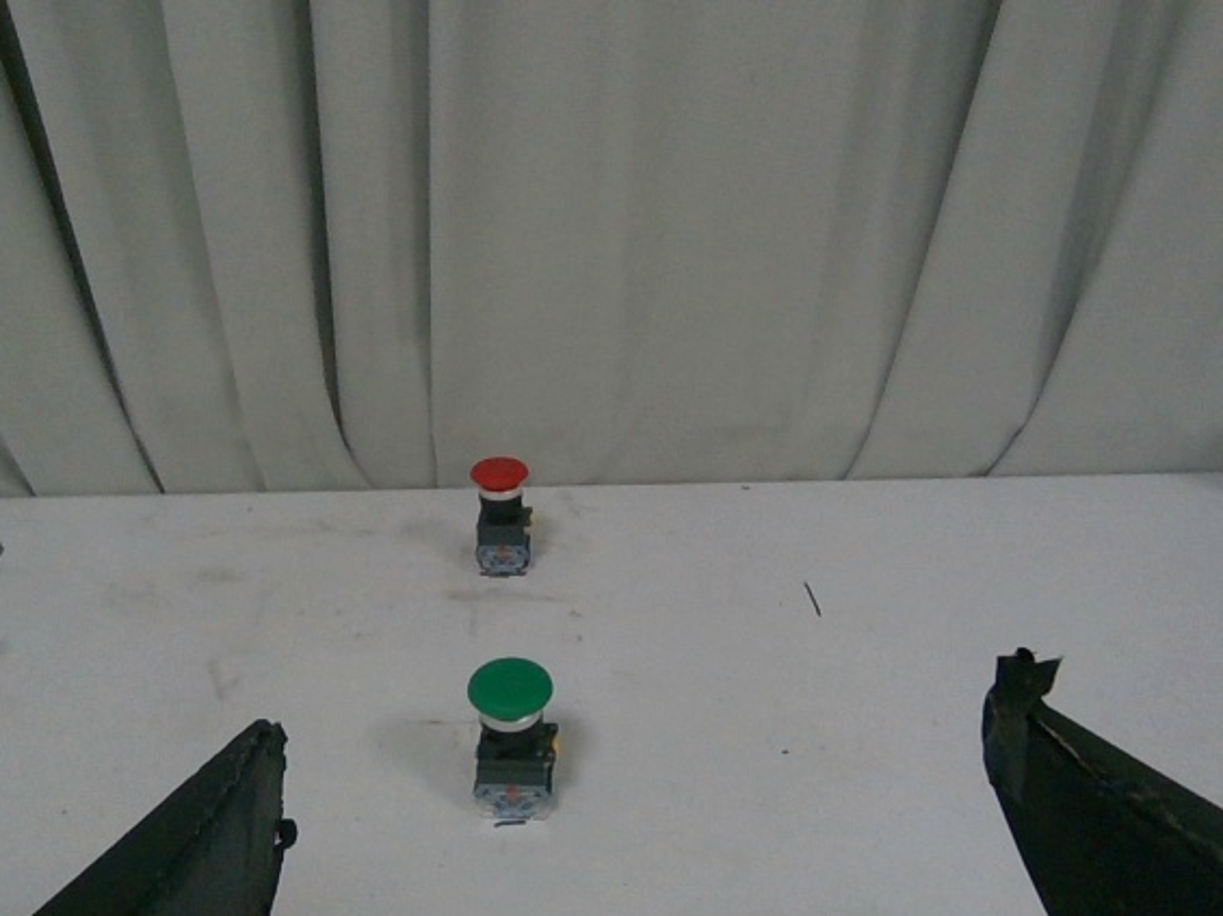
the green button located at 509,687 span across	37 mm
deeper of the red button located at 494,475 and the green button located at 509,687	The red button
